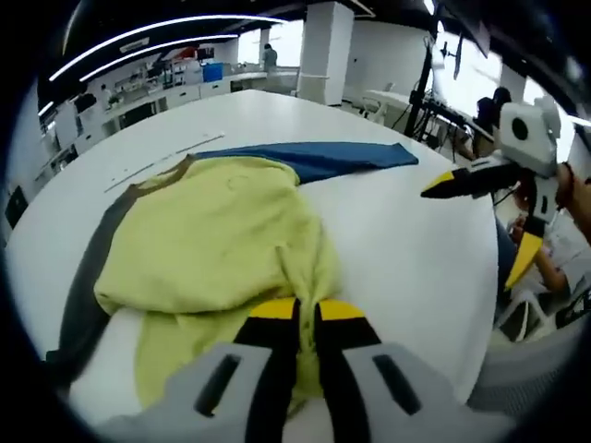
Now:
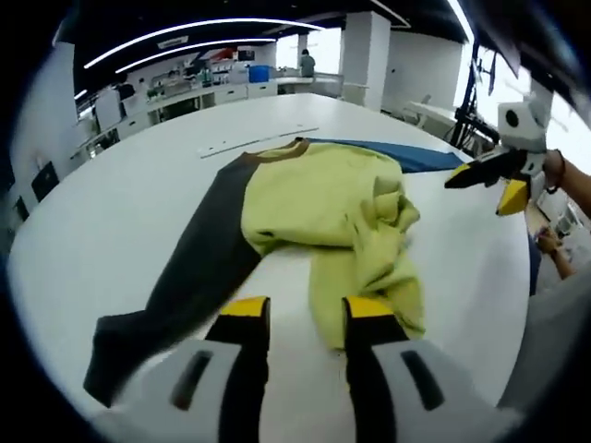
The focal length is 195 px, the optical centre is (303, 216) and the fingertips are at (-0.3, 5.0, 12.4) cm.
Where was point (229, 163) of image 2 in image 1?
[116, 200]
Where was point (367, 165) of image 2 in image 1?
[250, 183]
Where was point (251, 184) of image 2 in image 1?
[121, 227]
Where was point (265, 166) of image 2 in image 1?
[141, 201]
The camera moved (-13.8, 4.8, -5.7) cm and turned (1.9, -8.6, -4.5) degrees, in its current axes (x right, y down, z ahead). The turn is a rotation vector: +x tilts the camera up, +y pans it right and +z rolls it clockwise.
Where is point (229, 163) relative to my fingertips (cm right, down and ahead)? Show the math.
In image 1: (116, 200)
Lens distortion: too large to triangulate
Estimated depth ≈ 29.9 cm
Right of the camera ≈ -12.3 cm
Down from the camera ≈ -8.8 cm
From the fingertips = (right, down, depth) - fingertips = (-12.3, -8.8, 29.9) - (-0.3, 5.0, 12.4) = (-12.0, -13.8, 17.5) cm
Would the fingertips close on that exact spot? no
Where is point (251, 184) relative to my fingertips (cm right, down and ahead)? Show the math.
In image 1: (121, 227)
Lens distortion: too large to triangulate
Estimated depth ≈ 25.3 cm
Right of the camera ≈ -7.0 cm
Down from the camera ≈ -4.4 cm
From the fingertips = (right, down, depth) - fingertips = (-7.0, -4.4, 25.3) - (-0.3, 5.0, 12.4) = (-6.7, -9.4, 12.9) cm
Would the fingertips close on that exact spot? no
